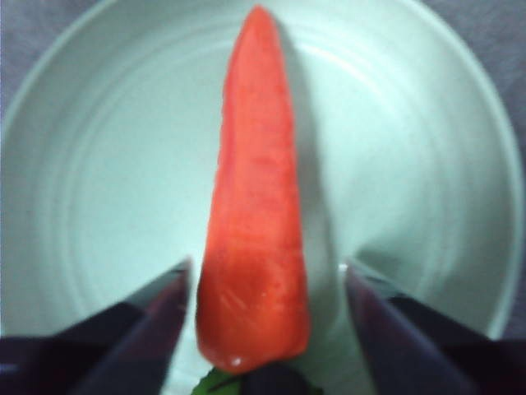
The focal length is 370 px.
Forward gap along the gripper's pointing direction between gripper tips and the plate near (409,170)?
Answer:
Roughly 25 millimetres.
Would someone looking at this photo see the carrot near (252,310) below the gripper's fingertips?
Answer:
Yes.
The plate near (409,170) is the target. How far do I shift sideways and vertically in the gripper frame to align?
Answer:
Right 56 millimetres, up 29 millimetres.
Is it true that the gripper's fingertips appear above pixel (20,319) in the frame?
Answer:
Yes.
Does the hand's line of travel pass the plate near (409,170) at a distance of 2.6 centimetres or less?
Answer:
No
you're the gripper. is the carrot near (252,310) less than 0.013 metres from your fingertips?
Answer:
No
